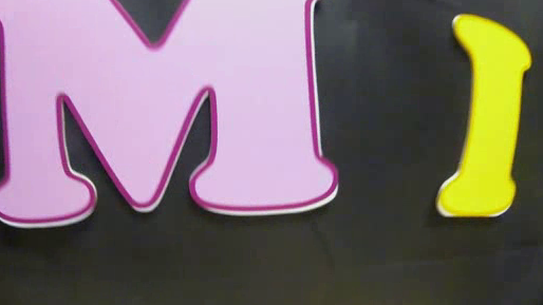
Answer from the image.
What's the camera's distance to the point at (264,63), in millimetres? A rough figure will do. Digits only. 319
In terms of distance from the camera, does the point at (109,134) exceed the point at (285,132)? no
Give the depth of the point at (169,126) relative to the camera. [millimetres] A rough figure will do. Digits only. 298
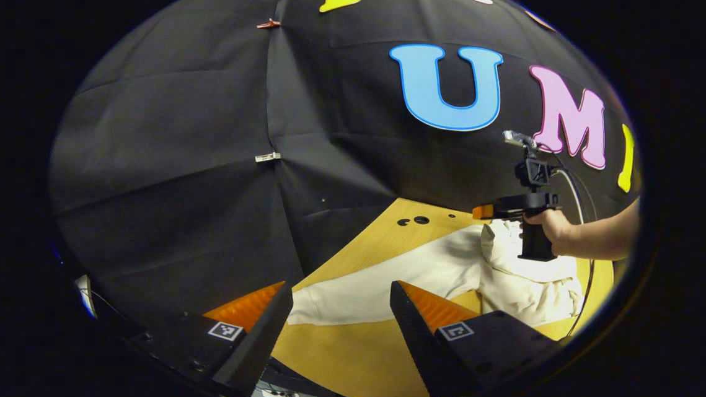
What's the camera's distance to the point at (444,155), in millimetres? A rough figure will do. Digits only. 585
In terms of distance from the camera, does the point at (442,93) exceed the point at (374,195)? no
Give the depth of the point at (300,72) relative to the camera. [millimetres] A rough figure will do. Digits only. 588
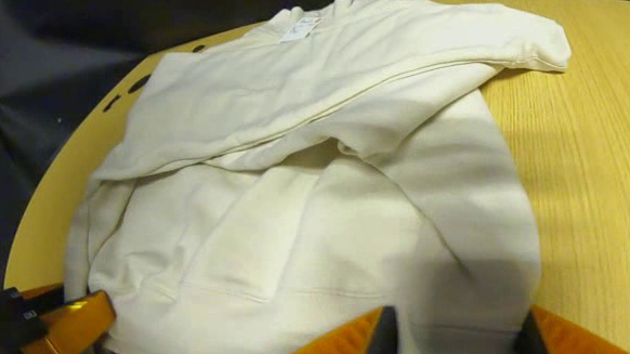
What's the camera's distance to the point at (563,8), in millimetres? A rough figure will do. Digits only. 304
In terms of distance from the camera, does the point at (317,247) exceed the point at (166,132)? no
Give the depth of the point at (436,227) relative to the camera. [millimetres] A rough figure will do. Digits only. 167
